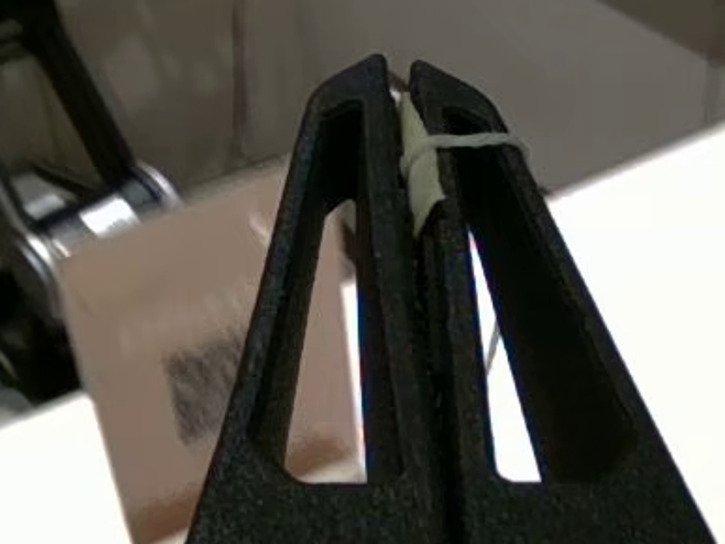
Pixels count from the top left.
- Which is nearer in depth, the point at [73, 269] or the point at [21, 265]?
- the point at [73, 269]
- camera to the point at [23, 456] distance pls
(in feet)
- roughly 1.7 feet
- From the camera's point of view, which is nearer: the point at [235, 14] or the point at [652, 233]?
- the point at [652, 233]
